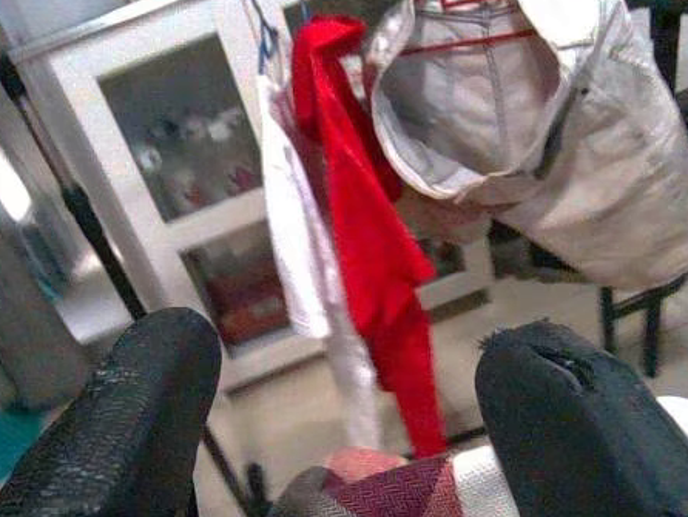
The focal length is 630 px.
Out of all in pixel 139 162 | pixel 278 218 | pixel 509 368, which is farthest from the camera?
pixel 139 162

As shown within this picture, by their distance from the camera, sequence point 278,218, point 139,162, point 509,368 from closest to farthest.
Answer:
point 509,368 < point 278,218 < point 139,162

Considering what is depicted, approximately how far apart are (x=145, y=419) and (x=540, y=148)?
0.74m

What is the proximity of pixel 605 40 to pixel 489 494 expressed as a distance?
2.291 ft

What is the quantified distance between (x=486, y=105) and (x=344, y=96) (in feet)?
0.69

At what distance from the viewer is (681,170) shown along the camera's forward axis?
75.3 cm

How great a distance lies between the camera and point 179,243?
1.15m

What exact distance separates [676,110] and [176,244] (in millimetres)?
807

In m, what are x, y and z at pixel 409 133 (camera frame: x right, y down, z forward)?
(0.088, -0.169, 0.872)

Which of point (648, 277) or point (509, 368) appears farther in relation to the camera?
point (648, 277)

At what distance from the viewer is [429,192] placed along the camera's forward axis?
76.0 centimetres

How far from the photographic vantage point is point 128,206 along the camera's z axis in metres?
1.10

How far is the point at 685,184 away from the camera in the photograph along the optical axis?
30.09 inches

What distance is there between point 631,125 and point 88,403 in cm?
77.5

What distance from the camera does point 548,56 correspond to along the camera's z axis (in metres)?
0.75

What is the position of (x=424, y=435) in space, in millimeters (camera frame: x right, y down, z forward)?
(105, 233, 817)

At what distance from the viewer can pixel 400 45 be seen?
79.5 centimetres

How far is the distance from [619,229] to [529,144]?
0.496 ft

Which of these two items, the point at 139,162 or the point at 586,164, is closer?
the point at 586,164

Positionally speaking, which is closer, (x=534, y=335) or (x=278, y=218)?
(x=534, y=335)

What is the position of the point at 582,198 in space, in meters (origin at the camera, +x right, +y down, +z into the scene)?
(0.291, -0.072, 0.793)

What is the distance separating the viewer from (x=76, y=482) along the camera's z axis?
0.189 feet

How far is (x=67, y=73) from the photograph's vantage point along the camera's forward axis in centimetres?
99.4
